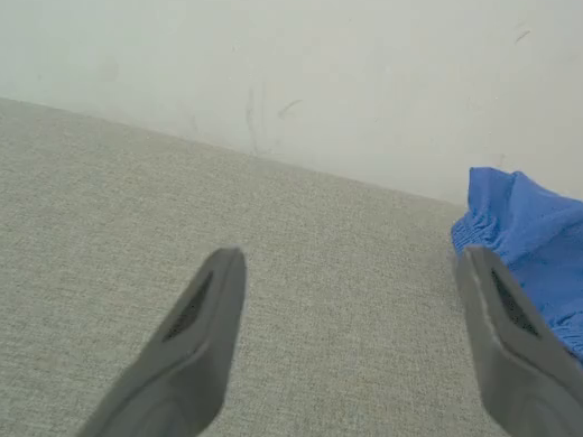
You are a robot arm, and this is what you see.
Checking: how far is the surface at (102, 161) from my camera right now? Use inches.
About 15.1 inches from the camera.
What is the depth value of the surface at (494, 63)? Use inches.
I'd say 19.9 inches.
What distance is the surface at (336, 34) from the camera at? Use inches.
Approximately 20.3 inches.
